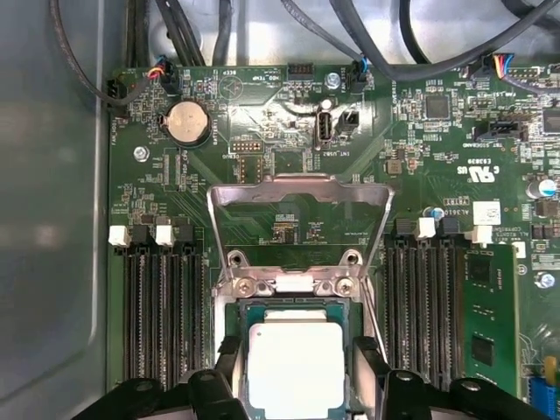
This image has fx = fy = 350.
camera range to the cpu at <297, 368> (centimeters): 15.4
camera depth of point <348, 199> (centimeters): 16.8
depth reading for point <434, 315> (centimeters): 16.2
